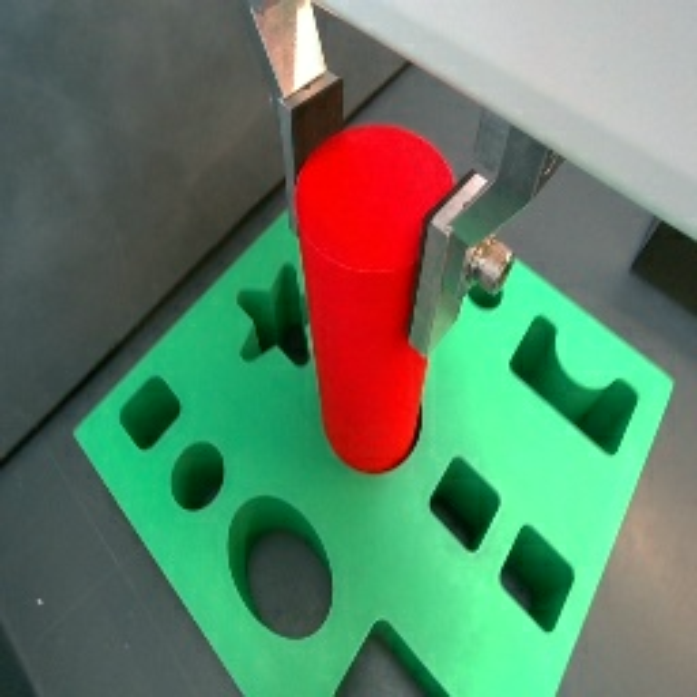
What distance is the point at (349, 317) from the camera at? about 13.6 cm
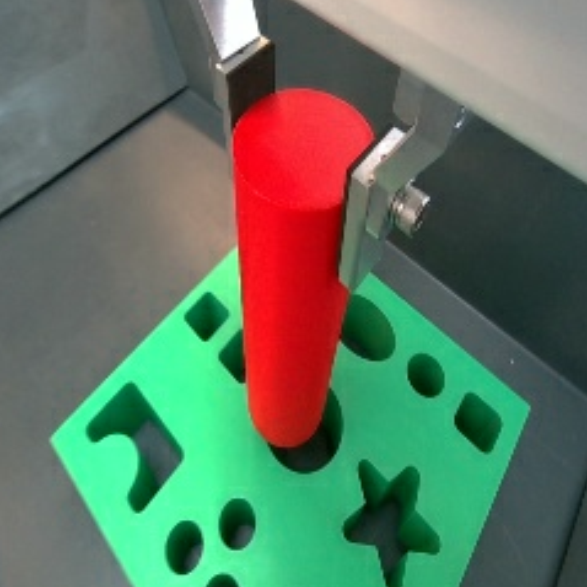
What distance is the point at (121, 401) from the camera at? about 26.9 cm
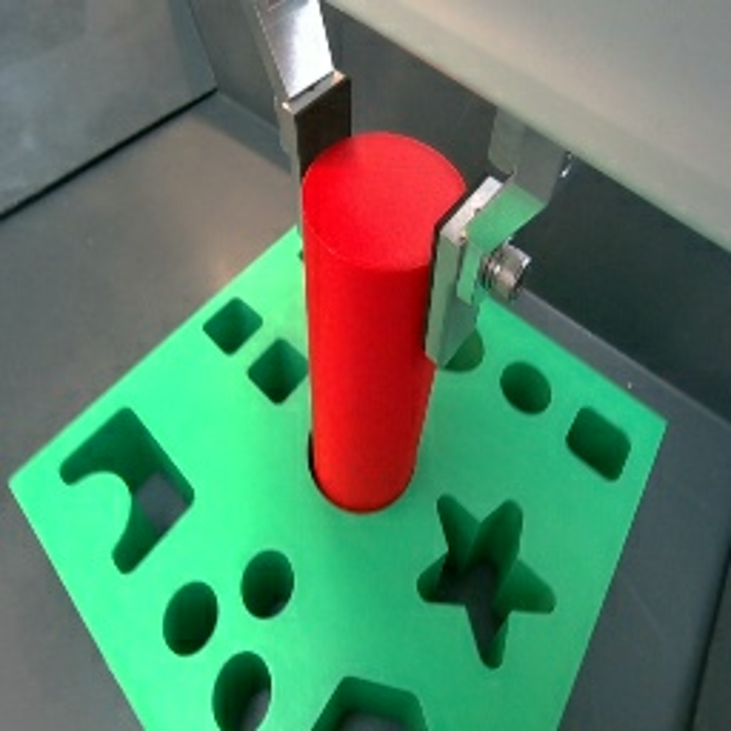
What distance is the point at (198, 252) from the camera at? about 36.4 cm
